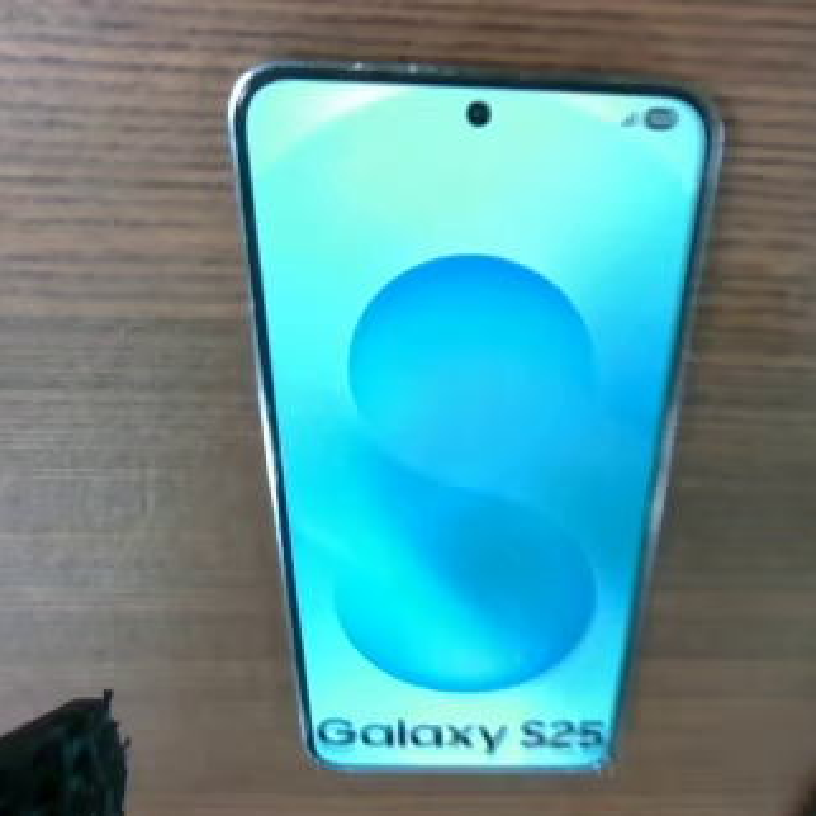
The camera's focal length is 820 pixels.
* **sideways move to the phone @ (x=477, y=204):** 0.006 m to the left
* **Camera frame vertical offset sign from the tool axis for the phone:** up
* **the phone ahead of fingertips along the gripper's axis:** 0.058 m
